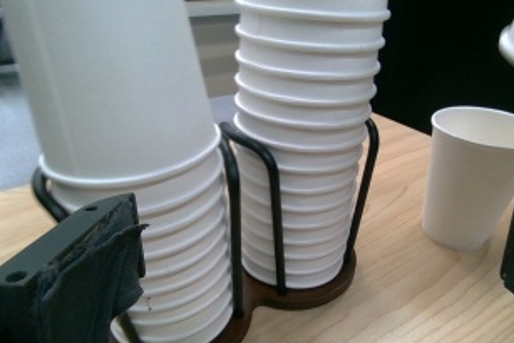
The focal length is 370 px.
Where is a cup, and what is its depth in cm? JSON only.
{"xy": [466, 198], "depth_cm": 29.9}
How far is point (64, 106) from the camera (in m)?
0.138
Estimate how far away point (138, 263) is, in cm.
8.7
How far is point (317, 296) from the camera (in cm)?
26.9
